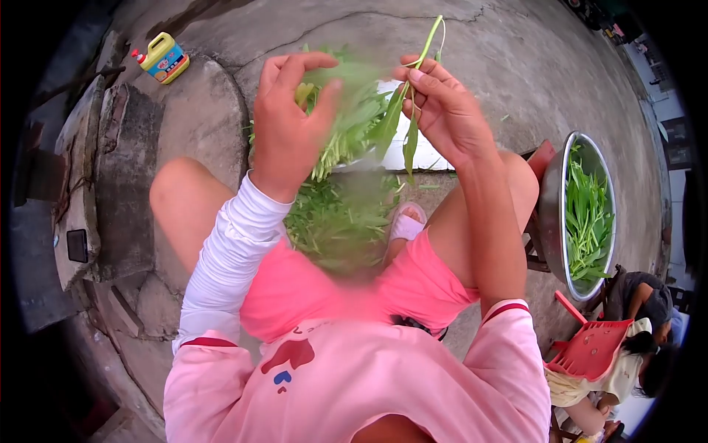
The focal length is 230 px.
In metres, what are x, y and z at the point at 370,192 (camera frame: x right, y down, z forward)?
(0.044, -0.084, 0.631)

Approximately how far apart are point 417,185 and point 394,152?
122 millimetres

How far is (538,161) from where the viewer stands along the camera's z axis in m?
0.386

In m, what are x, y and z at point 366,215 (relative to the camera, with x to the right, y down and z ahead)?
(0.030, -0.021, 0.627)

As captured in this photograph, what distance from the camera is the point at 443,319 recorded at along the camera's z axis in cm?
36.9

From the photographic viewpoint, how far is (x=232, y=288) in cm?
21.6

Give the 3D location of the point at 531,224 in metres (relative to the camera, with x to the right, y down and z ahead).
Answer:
(0.434, 0.004, 0.432)

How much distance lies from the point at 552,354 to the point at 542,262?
2.366 ft

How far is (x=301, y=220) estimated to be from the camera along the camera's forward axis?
61.2 cm

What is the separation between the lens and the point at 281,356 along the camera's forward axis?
21.8cm

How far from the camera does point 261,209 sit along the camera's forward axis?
19.4 cm

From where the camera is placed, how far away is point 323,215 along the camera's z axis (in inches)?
24.13

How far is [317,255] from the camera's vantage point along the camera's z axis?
62.5 centimetres

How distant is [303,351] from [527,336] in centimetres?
26.8

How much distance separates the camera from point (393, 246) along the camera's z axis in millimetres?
633

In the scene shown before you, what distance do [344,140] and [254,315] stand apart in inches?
16.15

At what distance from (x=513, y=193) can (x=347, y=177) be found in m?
0.453
